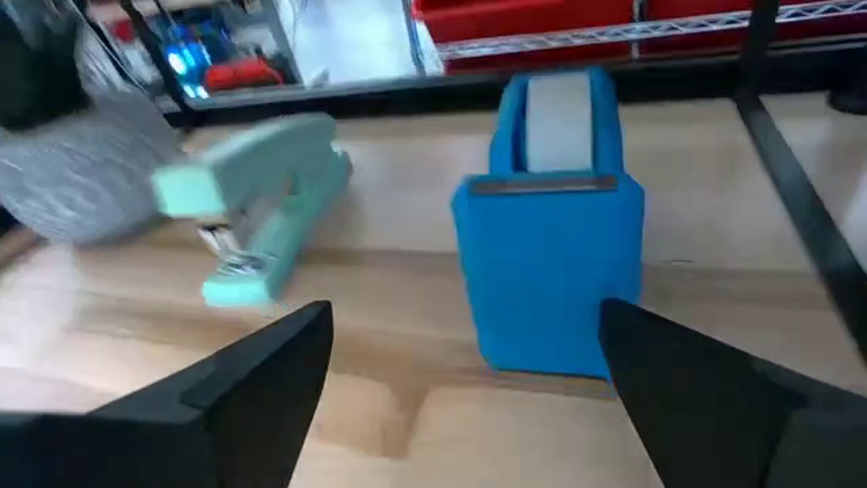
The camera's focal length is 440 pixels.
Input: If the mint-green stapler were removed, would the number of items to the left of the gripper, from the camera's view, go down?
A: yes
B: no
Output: A
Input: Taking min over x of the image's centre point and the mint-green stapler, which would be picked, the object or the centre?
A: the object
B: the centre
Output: A
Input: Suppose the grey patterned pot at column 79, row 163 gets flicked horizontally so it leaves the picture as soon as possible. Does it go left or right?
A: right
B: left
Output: B
